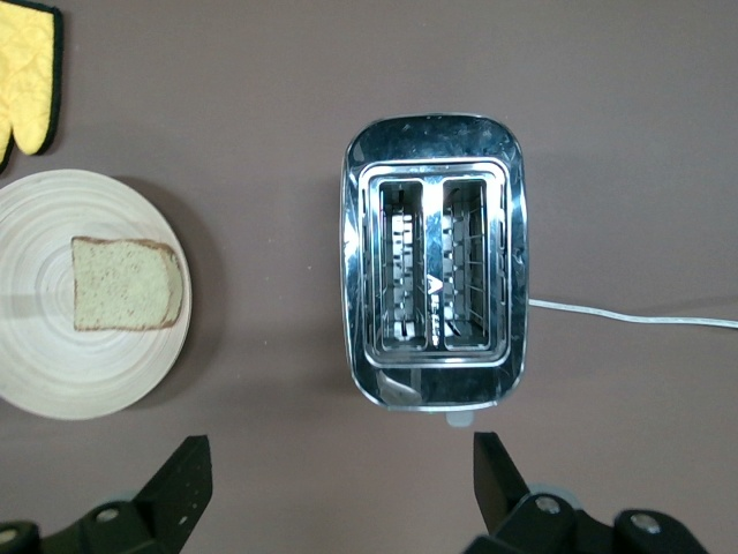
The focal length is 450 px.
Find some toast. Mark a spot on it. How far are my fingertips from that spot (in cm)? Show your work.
Where the fingertips would meet: at (342, 441), depth ≈ 16.4 cm
Toast: at (123, 282), depth ≈ 55.6 cm
Ahead = object depth - fingertip depth = 55.6 - 16.4 = 39.2 cm
Right of the fingertips ≈ -30.0 cm
Down from the fingertips ≈ -5.6 cm
Total distance = sqrt(ahead^2 + right^2 + down^2) = sqrt(39.2^2 + (-30.0)^2 + (-5.6)^2) = 49.7 cm
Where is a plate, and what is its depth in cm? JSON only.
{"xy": [46, 381], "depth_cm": 55.8}
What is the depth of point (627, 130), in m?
0.52
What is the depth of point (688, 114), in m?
0.52
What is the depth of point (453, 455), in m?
0.56
